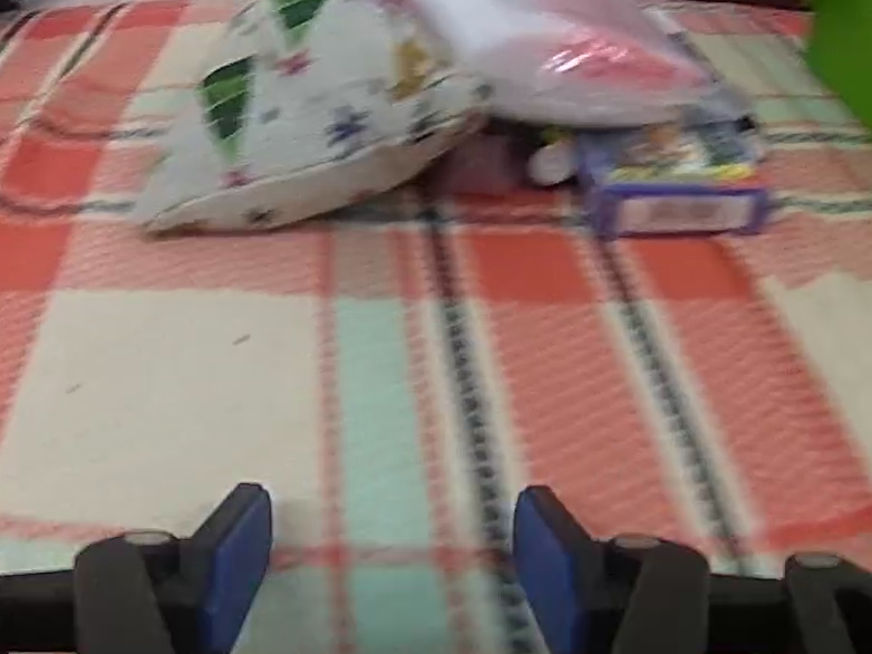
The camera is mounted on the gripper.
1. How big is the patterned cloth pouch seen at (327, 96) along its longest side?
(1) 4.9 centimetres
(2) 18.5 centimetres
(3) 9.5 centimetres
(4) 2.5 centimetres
3
